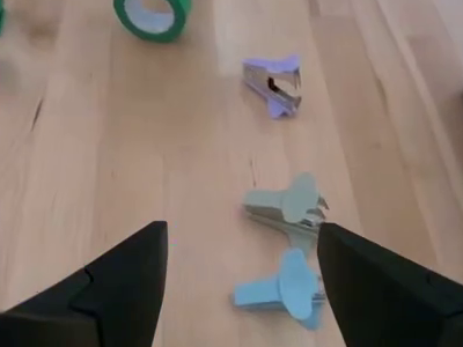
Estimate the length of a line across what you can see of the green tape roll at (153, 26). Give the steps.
Physical size ≈ 6.3 cm
Edge pixels: (114, 5), (189, 5)
Apparent size = 189 − 114 = 75 px
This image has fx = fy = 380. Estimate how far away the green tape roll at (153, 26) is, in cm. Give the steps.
Distance = focal length × physical size ÷ apparent size = 380 × 6.3 ÷ 75 = 31.9 cm
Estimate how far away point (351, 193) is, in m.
0.28
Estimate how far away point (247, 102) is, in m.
0.31
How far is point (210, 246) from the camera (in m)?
0.25
